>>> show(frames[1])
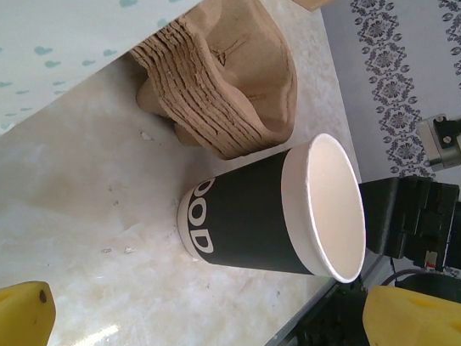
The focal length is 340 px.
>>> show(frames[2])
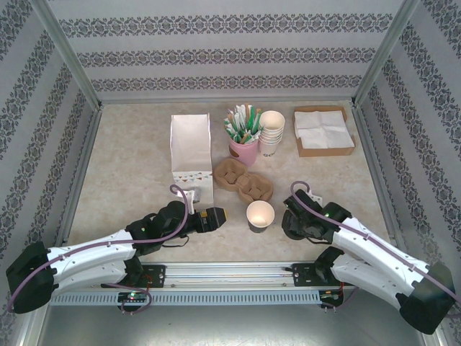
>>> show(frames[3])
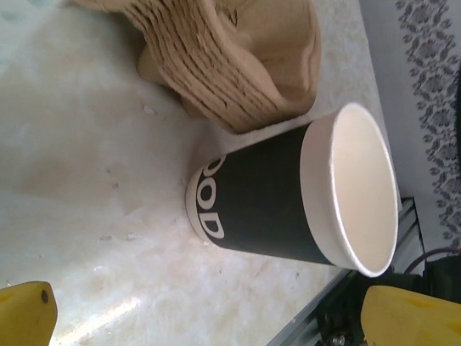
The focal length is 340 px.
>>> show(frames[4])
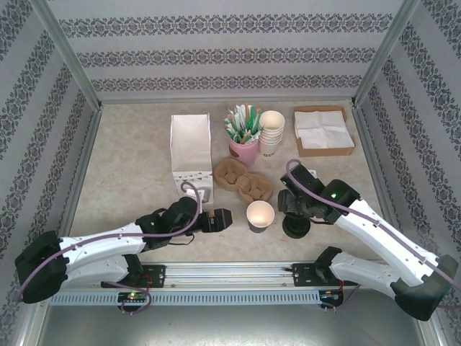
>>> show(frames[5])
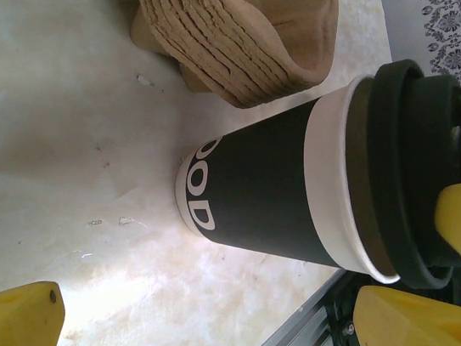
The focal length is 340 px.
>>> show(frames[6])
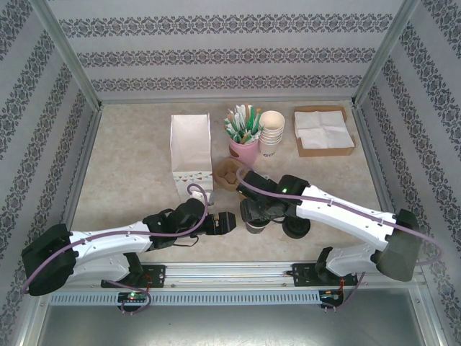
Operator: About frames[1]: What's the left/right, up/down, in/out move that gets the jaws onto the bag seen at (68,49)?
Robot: Move 2.9 centimetres to the left, 6.6 centimetres up and 0.4 centimetres forward.
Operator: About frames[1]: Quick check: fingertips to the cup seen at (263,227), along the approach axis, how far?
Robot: About 8.9 centimetres along the axis.
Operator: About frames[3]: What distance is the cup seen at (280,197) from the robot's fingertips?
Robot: 8.0 centimetres in a straight line.
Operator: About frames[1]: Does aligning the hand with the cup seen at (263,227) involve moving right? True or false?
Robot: True.
